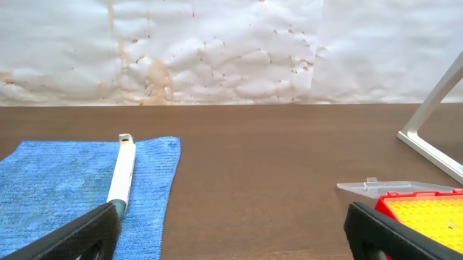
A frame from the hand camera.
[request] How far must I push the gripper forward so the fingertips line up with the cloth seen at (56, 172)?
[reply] About 0.210m
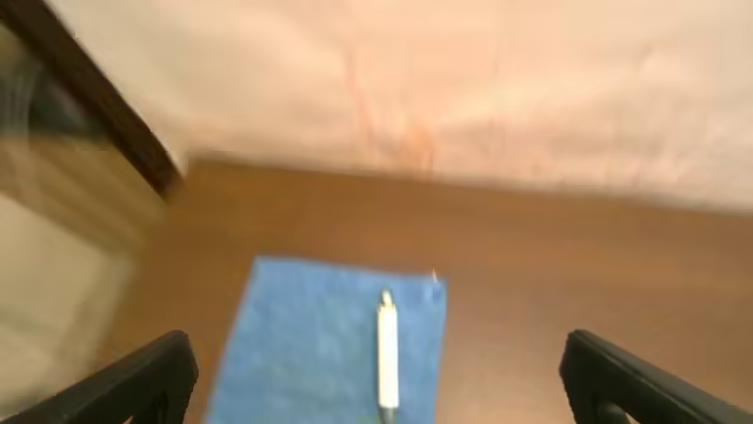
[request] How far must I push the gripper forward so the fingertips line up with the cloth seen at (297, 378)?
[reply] About 0.261m
